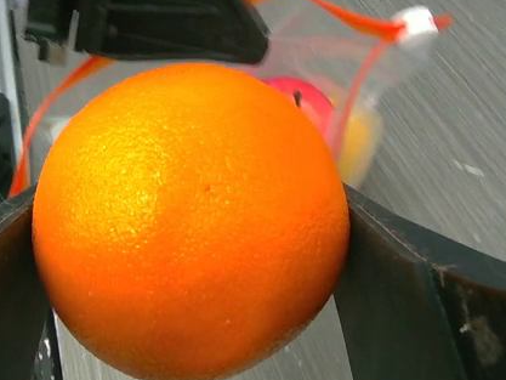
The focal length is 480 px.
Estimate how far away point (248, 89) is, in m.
0.108
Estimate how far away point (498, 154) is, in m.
0.402
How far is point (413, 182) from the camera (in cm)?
40.4
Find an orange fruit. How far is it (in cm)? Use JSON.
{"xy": [189, 223], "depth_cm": 9.1}
